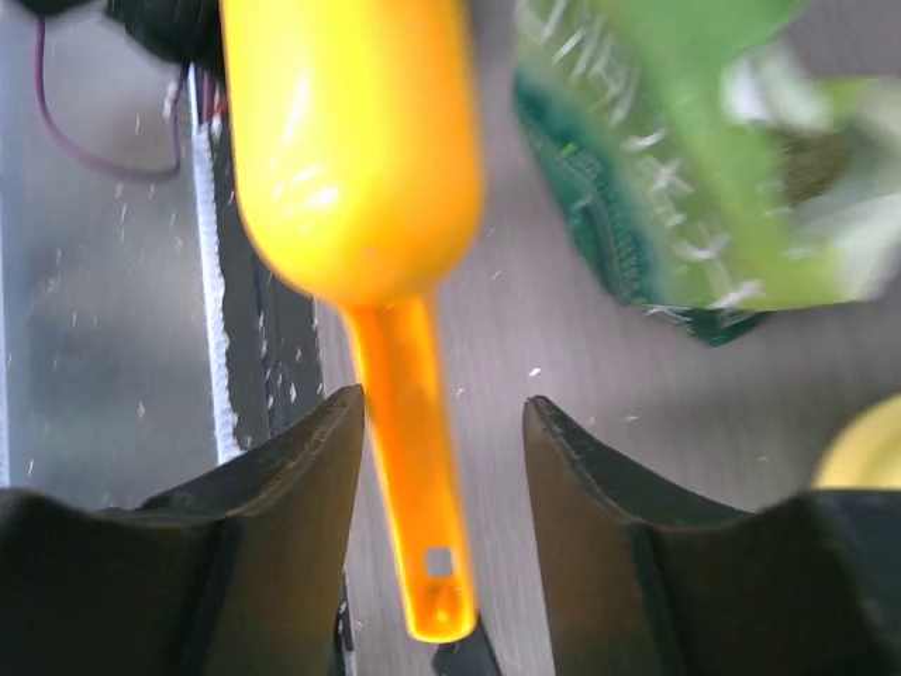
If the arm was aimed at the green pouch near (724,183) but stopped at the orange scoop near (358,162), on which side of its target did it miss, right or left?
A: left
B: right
A
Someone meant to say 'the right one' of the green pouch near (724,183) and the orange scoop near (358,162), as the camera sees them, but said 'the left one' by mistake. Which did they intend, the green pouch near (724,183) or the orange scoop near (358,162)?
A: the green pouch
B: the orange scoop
A
